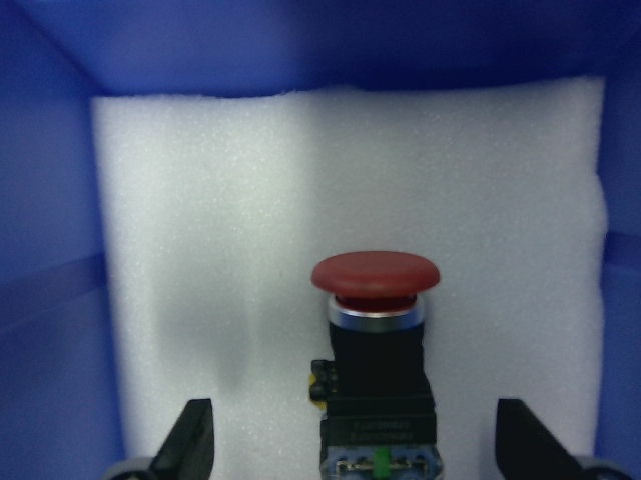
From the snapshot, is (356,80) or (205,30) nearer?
(205,30)

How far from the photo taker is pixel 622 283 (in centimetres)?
15.1

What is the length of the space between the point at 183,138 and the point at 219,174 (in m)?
0.017

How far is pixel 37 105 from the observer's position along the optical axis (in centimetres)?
12.9

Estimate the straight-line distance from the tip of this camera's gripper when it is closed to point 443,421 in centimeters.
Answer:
3.4

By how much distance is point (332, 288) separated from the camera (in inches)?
5.38

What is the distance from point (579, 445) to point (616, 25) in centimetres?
14.2

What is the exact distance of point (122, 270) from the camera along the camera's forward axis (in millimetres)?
163

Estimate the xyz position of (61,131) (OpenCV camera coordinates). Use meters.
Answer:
(-0.079, -0.033, 0.140)

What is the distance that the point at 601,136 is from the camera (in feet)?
0.507

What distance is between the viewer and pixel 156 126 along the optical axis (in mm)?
158

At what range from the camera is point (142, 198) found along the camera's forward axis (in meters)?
0.160

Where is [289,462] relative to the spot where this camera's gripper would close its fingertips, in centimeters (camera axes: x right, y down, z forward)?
(-2.5, 2.4, 1.2)

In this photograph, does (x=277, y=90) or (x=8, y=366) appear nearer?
(x=8, y=366)

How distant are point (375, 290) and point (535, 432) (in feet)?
0.183

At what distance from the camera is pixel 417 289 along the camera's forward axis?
0.135 m

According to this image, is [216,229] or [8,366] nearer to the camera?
[8,366]

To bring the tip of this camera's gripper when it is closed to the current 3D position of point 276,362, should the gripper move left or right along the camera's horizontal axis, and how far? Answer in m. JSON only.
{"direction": "left", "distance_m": 0.029}

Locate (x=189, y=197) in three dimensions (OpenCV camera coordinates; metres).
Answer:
(-0.046, -0.015, 0.161)

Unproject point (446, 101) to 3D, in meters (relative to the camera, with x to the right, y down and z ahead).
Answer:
(0.041, -0.047, 0.156)

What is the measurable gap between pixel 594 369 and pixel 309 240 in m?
0.111

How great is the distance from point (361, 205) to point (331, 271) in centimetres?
3.2

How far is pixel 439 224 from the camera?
16.1cm

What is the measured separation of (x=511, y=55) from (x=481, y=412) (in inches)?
4.83

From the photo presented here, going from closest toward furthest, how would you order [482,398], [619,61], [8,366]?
[8,366]
[619,61]
[482,398]

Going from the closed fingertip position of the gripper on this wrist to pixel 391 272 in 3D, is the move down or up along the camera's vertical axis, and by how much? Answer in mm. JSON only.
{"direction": "up", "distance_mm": 49}

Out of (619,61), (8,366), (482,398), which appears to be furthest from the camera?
(482,398)
